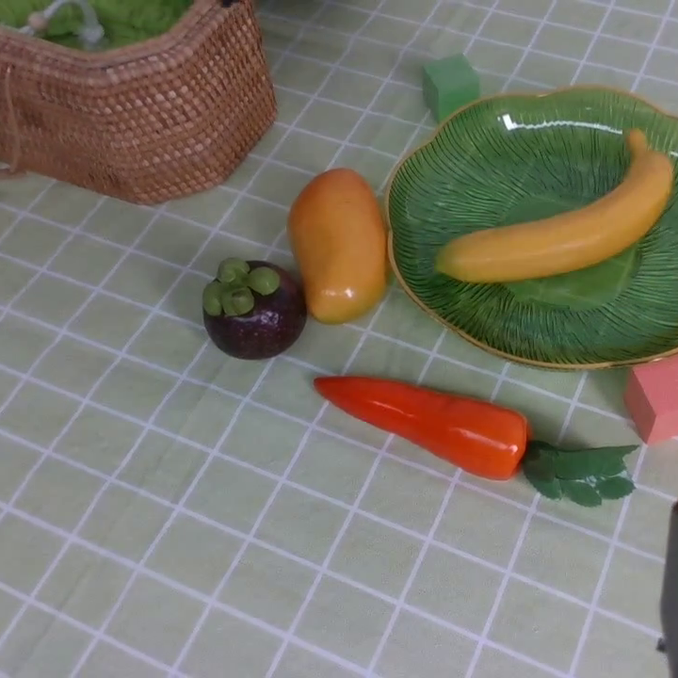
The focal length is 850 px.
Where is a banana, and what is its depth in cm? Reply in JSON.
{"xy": [541, 248], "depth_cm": 53.7}
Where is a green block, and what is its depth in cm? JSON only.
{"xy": [449, 76], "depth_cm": 66.6}
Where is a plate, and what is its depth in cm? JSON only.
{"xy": [521, 158], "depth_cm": 63.9}
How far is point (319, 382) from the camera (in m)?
0.541
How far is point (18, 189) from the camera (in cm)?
66.8
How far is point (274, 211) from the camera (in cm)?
63.9
